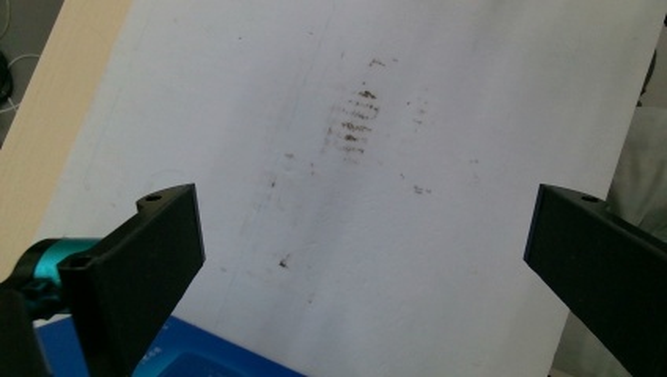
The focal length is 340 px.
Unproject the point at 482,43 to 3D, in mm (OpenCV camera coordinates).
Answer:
(143, -140, 327)

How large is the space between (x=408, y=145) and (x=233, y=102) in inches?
6.93

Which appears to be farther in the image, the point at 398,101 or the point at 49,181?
the point at 49,181

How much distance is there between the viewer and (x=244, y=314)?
0.322 meters

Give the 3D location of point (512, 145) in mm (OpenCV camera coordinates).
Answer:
(167, -41, 319)

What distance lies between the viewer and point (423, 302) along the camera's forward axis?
31.3 centimetres

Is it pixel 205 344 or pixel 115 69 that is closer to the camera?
pixel 205 344

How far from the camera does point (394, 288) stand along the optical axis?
315 mm

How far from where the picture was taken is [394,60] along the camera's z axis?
33.1cm

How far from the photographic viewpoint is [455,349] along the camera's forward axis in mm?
308

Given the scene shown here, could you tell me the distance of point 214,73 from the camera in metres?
0.342

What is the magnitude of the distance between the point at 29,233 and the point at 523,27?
54.3cm

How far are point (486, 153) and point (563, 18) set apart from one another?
152 mm

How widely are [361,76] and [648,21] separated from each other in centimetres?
27.4

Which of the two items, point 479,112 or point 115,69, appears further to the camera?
point 115,69

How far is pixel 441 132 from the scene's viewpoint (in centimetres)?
32.3

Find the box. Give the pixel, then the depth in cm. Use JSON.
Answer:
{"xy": [189, 362], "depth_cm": 27.4}

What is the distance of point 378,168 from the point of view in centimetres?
32.4
